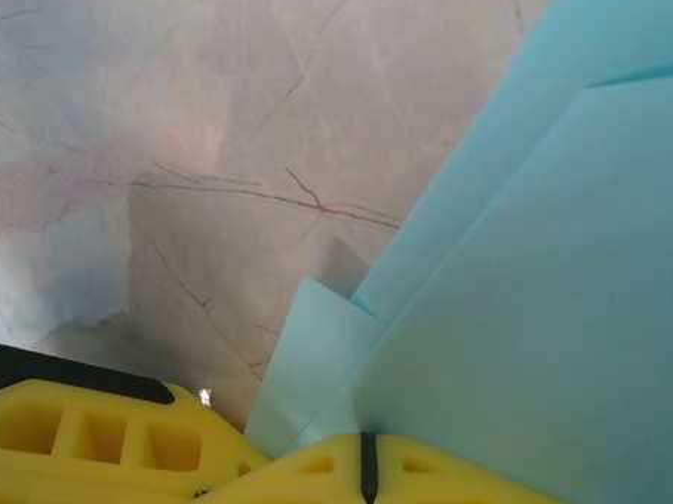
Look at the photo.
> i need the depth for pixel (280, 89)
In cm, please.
Approximately 8.0 centimeters.
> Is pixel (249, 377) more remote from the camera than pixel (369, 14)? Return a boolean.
True
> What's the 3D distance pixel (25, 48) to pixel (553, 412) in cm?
Approximately 11.7 centimeters.
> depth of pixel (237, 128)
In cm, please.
Approximately 8.8 centimeters.
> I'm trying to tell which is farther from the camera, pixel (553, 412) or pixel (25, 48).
Pixel (25, 48).
